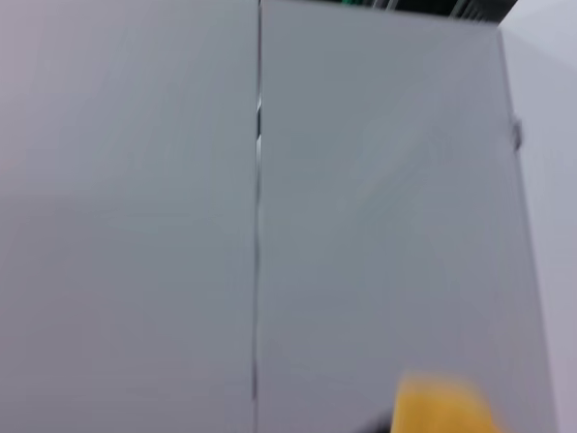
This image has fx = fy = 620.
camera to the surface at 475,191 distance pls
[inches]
around 36.3 inches

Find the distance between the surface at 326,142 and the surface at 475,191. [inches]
around 9.1 inches

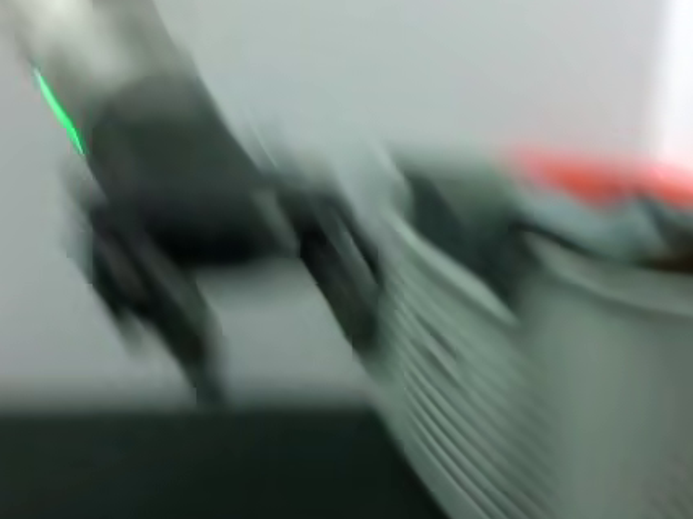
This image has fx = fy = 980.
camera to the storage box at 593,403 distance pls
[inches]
around 18.0 inches

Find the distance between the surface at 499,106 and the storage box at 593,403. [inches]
around 15.0 inches

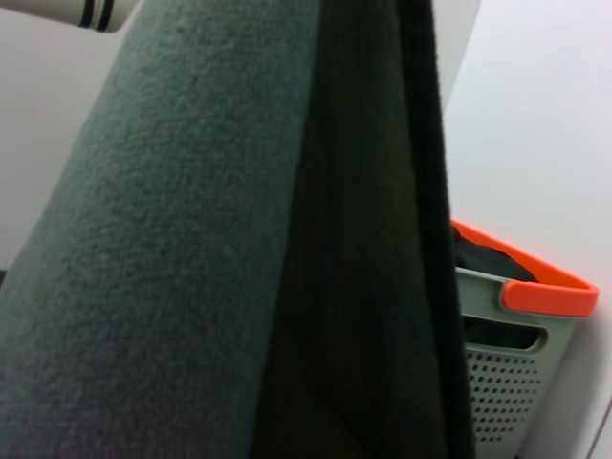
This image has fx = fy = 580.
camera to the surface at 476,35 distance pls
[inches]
around 31.2 inches

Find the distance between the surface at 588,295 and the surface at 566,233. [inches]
around 4.3 inches

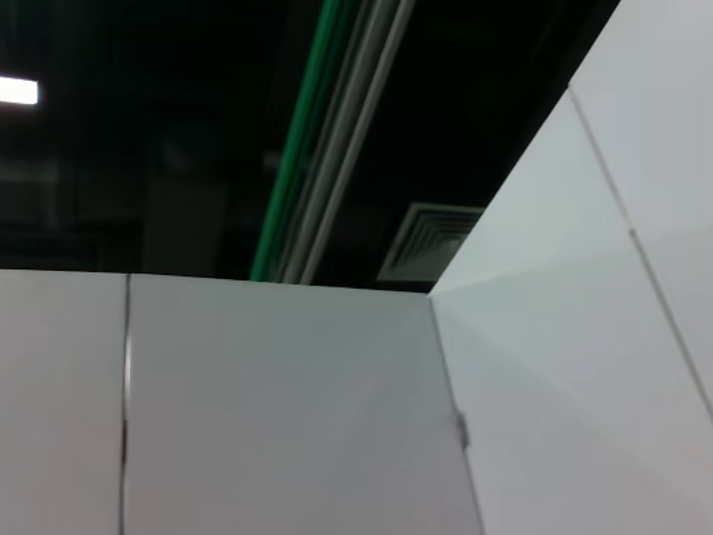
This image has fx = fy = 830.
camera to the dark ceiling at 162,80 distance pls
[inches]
around 117.9 inches

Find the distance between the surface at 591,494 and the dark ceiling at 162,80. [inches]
around 101.0 inches

